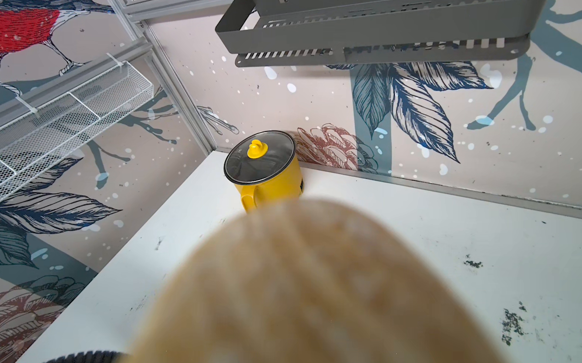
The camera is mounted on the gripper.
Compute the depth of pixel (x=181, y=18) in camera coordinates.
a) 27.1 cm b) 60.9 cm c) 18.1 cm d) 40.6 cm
b
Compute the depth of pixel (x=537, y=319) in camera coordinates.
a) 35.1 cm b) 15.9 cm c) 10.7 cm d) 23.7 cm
a
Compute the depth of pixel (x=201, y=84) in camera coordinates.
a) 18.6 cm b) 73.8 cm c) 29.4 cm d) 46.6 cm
b
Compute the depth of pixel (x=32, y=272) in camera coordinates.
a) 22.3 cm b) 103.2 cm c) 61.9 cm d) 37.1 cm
c
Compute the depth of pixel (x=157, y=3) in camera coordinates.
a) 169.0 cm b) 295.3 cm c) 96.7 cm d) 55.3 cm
d
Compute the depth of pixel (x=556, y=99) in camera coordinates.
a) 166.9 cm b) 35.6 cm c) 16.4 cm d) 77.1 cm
b
